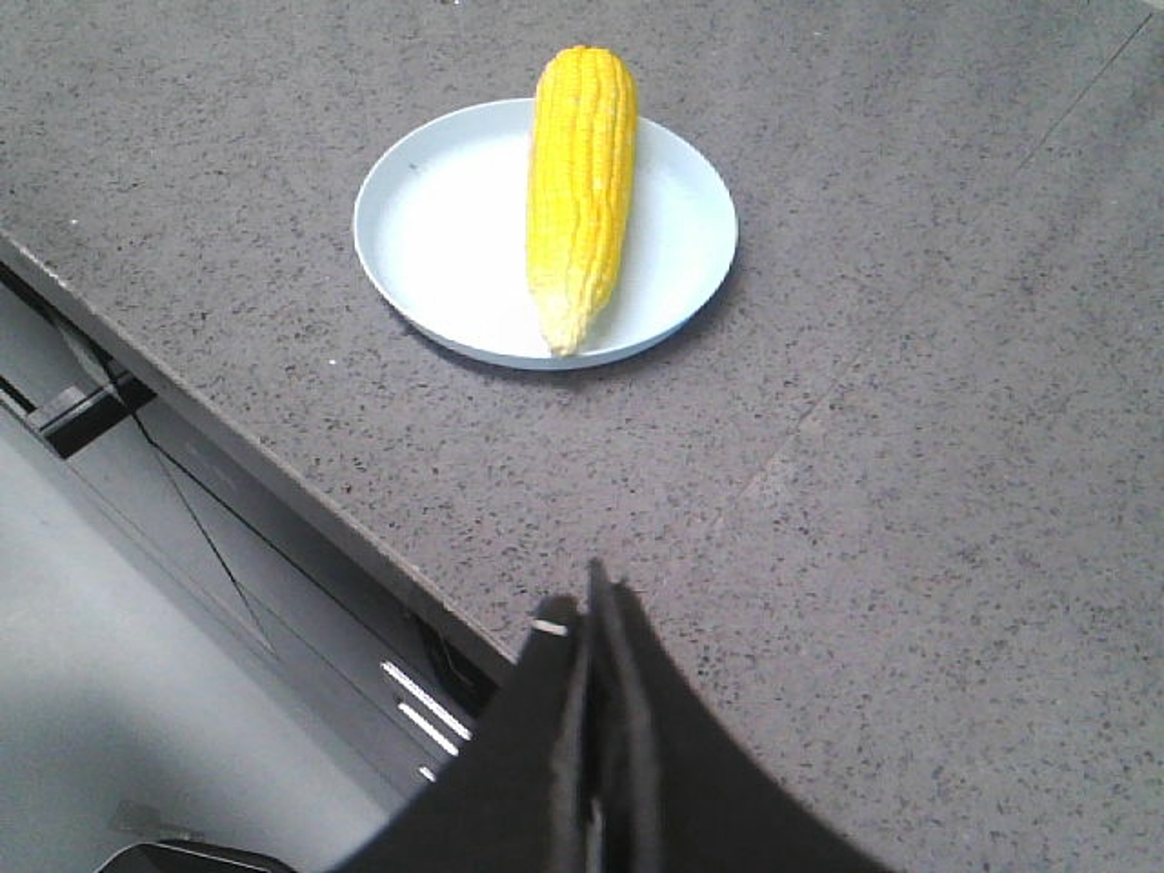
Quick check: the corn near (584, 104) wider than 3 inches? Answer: no
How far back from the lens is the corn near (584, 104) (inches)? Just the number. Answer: 16.6
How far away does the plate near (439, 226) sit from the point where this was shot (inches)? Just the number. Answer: 17.4
